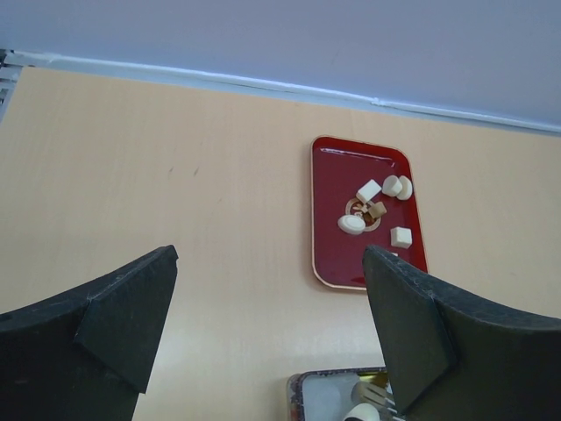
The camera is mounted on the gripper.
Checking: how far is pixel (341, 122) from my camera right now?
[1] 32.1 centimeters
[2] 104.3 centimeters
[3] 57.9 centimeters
3
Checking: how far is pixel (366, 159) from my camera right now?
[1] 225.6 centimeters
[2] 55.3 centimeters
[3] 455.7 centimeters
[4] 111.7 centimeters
2
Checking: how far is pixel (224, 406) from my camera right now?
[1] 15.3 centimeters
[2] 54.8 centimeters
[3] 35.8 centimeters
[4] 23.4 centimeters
3
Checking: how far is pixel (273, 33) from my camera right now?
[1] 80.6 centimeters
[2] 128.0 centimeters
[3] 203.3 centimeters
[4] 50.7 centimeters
4
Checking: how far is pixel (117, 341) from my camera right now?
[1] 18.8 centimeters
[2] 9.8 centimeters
2
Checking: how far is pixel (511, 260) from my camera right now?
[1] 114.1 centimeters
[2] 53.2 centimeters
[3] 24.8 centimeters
2
